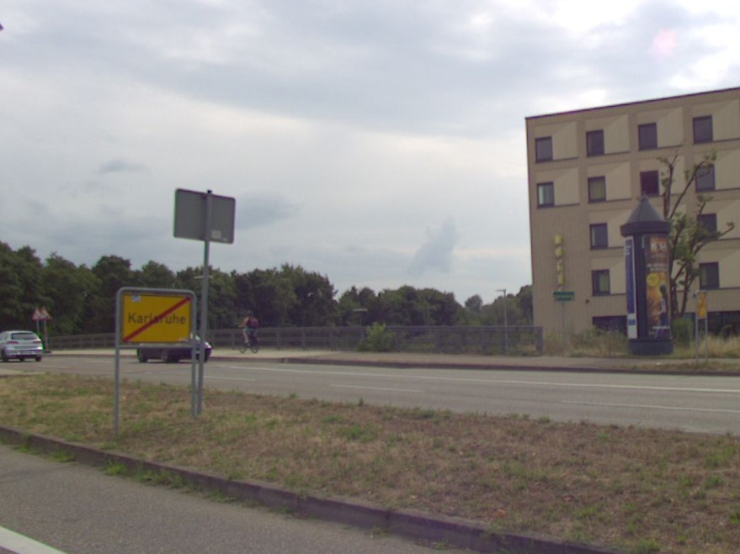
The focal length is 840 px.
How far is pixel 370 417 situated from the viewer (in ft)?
32.1

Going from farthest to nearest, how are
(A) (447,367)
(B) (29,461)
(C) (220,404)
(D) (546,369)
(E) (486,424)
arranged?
(A) (447,367) > (D) (546,369) > (C) (220,404) > (B) (29,461) > (E) (486,424)

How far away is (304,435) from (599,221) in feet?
143

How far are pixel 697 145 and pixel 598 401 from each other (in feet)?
126

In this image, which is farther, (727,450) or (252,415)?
(252,415)

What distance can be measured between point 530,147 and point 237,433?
44.8 m

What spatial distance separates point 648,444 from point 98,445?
20.4 ft

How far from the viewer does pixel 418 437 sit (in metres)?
8.51

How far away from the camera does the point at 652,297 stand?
2732 cm

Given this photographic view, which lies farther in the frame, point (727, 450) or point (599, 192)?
point (599, 192)

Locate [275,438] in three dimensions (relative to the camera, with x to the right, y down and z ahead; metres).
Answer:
(-1.00, 1.70, 9.13)

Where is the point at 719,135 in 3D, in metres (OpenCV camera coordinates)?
(19.93, -7.86, 46.77)

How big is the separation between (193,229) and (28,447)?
3376 millimetres

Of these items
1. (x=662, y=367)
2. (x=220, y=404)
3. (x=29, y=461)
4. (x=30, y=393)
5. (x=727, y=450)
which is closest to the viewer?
(x=727, y=450)

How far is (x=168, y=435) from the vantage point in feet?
32.7

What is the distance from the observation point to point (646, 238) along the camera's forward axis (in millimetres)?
27477

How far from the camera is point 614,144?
49.5 m

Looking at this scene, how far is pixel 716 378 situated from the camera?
19655 millimetres

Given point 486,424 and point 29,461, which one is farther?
point 29,461

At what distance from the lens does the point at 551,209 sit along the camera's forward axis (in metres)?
51.0

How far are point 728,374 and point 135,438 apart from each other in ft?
51.4

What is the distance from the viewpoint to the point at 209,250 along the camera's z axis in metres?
10.9

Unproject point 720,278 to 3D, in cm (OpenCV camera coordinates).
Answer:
(1993, 9, 4633)
